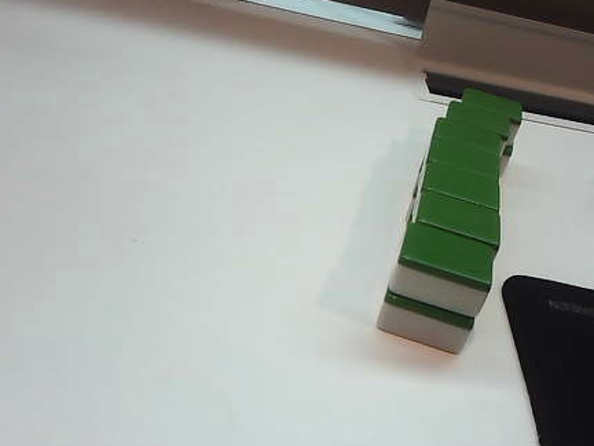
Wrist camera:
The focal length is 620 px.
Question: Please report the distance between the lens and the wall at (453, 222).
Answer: Approximately 30.6 cm.

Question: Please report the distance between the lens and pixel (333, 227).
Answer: Approximately 36.3 cm.

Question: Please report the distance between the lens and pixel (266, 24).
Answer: Approximately 61.4 cm.

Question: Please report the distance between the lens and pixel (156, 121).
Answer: Approximately 42.6 cm.

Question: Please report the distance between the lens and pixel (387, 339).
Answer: Approximately 29.4 cm.

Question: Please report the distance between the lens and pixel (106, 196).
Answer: Approximately 35.0 cm.

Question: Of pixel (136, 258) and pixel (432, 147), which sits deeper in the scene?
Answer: Pixel (432, 147).

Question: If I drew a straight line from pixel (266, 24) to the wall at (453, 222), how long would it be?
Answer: Approximately 37.6 cm.

